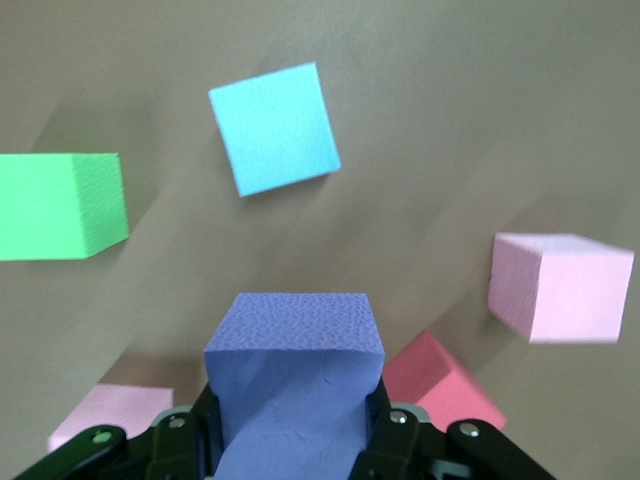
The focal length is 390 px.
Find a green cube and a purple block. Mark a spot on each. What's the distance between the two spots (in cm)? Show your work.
Green cube: pixel (63, 209), depth ≈ 21.5 cm
Purple block: pixel (294, 360), depth ≈ 12.8 cm
Difference in the image plane ≈ 14.8 cm
Depth difference = 21.5 − 12.8 = 8.7 cm
Total distance = √(difference in the image plane² + depth difference²) = √(14.8² + 8.7²) = 17.2 cm
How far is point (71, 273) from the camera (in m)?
0.28
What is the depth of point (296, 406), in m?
0.13
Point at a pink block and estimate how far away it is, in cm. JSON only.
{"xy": [558, 287], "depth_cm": 24.8}
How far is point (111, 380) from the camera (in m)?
0.30
